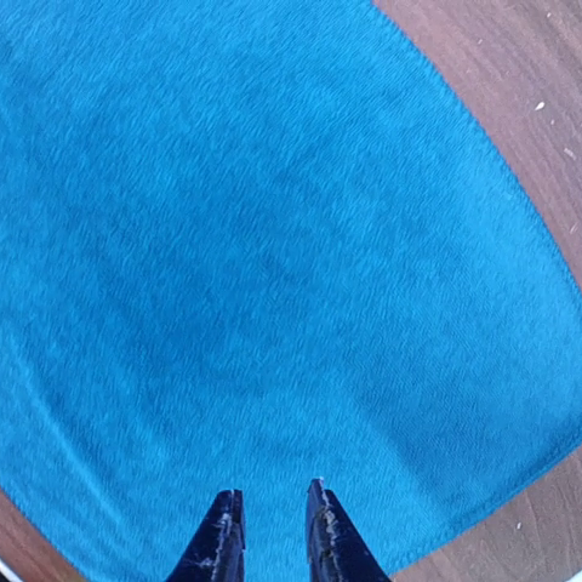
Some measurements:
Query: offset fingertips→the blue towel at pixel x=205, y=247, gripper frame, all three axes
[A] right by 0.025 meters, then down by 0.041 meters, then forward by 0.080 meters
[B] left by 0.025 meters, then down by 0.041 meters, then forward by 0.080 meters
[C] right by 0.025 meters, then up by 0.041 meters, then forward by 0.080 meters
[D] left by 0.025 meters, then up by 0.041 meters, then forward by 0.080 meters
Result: D
